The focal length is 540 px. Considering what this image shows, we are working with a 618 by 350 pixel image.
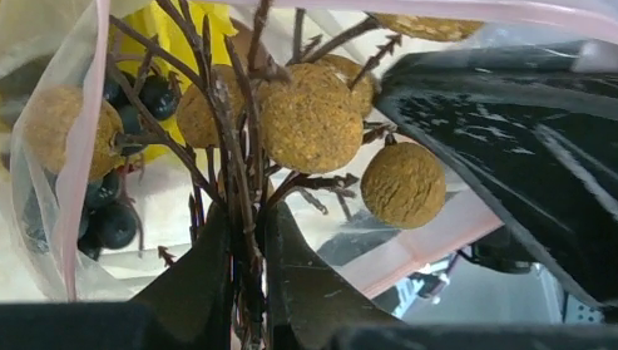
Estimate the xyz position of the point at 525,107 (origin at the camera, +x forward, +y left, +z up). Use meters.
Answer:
(0.125, -0.048, 0.015)

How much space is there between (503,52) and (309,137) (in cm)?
5.3

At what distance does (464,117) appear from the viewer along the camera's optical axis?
0.436ft

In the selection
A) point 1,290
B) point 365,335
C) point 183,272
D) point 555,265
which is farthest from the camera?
point 1,290

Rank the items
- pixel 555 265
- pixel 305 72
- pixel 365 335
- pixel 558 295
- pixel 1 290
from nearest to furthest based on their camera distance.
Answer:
1. pixel 365 335
2. pixel 305 72
3. pixel 555 265
4. pixel 1 290
5. pixel 558 295

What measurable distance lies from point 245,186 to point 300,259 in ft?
0.078

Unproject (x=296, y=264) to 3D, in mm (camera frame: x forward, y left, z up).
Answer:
(100, 3, -16)

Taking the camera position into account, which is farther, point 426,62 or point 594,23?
point 426,62

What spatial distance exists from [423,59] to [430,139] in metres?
0.020

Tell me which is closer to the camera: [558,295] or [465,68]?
[465,68]

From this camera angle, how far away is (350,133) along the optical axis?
0.380 ft

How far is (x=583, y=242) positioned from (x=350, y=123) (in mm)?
75

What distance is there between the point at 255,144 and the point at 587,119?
0.073 meters

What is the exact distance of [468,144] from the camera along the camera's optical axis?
0.139 meters

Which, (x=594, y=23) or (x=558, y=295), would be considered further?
(x=558, y=295)

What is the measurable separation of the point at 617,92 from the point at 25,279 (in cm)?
30.3

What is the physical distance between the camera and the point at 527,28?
0.409 feet

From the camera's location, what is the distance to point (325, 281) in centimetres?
9.3

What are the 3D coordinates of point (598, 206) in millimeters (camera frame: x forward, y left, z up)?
(139, -70, -7)

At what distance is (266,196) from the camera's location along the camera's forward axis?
12.6 centimetres

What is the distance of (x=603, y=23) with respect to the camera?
11.3 centimetres

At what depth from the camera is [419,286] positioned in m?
0.614

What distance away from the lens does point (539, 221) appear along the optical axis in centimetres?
14.8
